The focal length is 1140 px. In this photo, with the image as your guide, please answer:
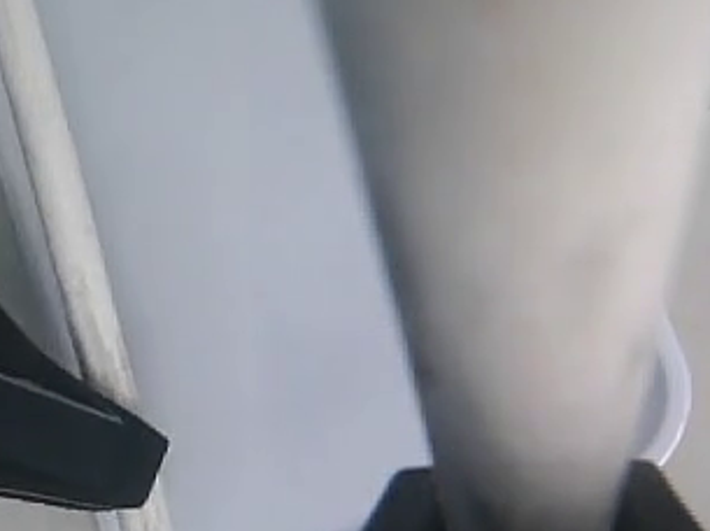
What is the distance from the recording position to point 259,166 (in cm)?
38.6

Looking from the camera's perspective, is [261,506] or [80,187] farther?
[80,187]

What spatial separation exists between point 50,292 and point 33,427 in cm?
11.1

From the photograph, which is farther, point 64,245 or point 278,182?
point 64,245

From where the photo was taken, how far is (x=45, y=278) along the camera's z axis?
1.358 feet

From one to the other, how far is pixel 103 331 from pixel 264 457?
0.07 m

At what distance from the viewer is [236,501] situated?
1.236 ft

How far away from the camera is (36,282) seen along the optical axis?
416 mm

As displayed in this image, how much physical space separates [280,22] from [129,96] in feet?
0.20

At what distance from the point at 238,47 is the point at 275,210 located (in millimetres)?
58

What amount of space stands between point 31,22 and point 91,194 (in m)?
0.07

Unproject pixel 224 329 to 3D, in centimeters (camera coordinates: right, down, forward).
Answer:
(-4.2, 2.1, 38.5)

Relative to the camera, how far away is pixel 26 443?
1.012ft

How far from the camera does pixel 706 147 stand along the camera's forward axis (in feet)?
1.07

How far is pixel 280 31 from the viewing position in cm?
38.8

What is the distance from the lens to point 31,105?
42.4 centimetres

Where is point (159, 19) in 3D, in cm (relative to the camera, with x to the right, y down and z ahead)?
(-6.7, -8.5, 40.8)

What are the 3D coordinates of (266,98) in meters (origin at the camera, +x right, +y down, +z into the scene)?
(-0.029, -0.055, 0.387)

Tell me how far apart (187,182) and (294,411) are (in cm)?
8.7

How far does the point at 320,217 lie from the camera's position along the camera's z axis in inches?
14.75

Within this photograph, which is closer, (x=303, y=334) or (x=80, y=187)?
(x=303, y=334)
